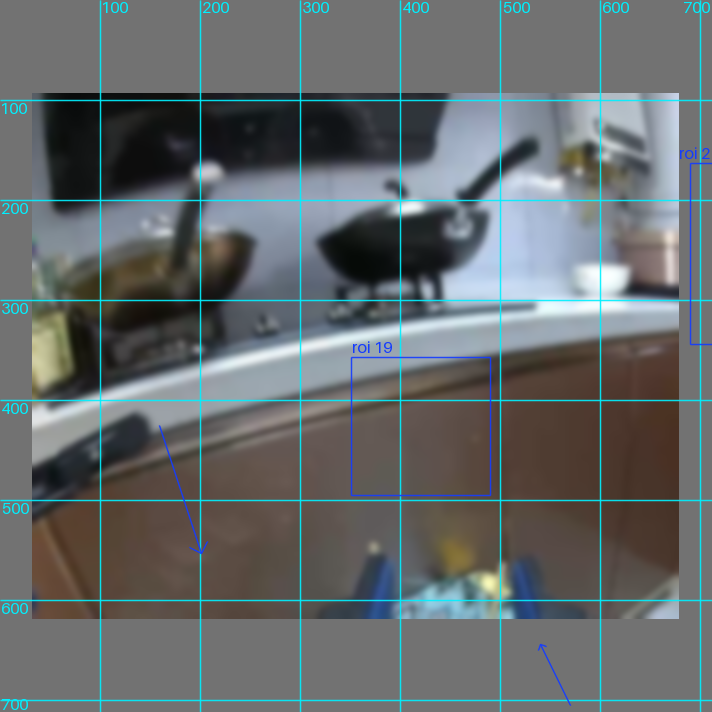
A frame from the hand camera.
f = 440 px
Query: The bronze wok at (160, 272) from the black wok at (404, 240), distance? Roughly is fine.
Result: ~371 millimeters
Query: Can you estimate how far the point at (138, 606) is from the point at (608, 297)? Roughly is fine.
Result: ~1276 millimeters
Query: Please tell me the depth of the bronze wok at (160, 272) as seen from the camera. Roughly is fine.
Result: ~548 millimeters
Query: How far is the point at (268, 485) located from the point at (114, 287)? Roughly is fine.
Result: ~366 millimeters
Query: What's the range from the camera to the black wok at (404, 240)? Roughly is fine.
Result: ~685 millimeters
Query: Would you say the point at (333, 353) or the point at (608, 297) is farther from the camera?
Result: The point at (608, 297)
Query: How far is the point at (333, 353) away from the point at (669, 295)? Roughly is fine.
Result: ~1168 millimeters
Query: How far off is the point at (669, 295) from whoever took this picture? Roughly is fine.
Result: ~1082 millimeters
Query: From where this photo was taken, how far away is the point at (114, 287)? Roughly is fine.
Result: ~550 millimeters
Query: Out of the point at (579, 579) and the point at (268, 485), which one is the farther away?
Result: The point at (579, 579)
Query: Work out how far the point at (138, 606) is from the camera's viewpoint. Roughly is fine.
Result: ~396 millimeters
